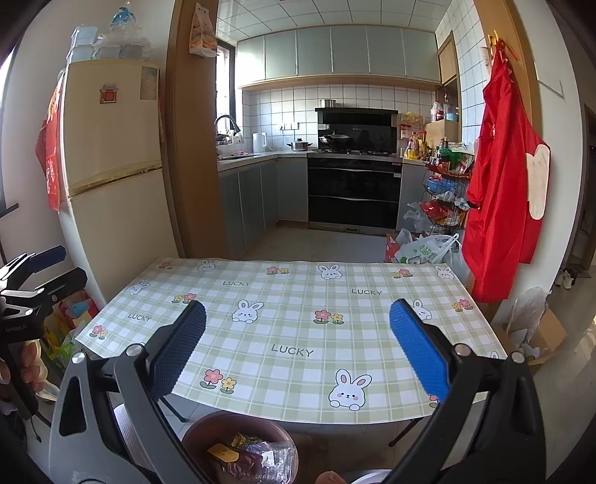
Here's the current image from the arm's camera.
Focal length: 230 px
Depth of the spot at <326, 108> from the viewer?
A: 1.2 m B: 2.2 m C: 4.1 m D: 7.7 m
Answer:
B: 2.2 m
How far is the spot at <122, 275> from where the picture was taken?
A: 0.4 m B: 0.7 m
Answer:
B: 0.7 m
I need to know which is nearer the camera, the spot at <290, 283> or the spot at <248, 197>.
A: the spot at <248, 197> B: the spot at <290, 283>
Answer:
B: the spot at <290, 283>
Could you estimate how far the spot at <437, 147> is from the camera?
A: 1.0 m B: 2.0 m C: 1.4 m D: 0.7 m
Answer:
C: 1.4 m
Pick the farther one: the spot at <430, 128> or the spot at <316, 346>.
A: the spot at <430, 128> B: the spot at <316, 346>
Answer:
A: the spot at <430, 128>
